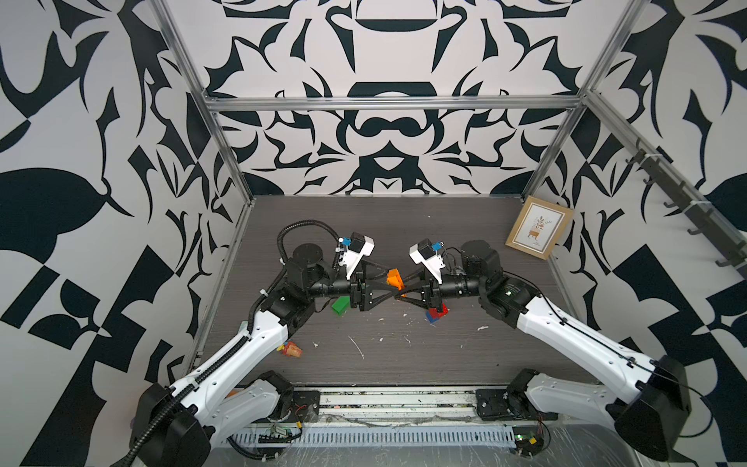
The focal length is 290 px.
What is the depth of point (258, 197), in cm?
123.8
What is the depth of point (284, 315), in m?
0.541
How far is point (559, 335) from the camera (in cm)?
48.3
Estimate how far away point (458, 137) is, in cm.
107.4
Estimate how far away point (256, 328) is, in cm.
50.8
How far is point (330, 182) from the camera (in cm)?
121.2
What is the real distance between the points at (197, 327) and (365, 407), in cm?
58.1
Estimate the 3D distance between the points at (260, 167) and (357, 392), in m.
0.878
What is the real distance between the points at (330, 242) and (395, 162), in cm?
64.9
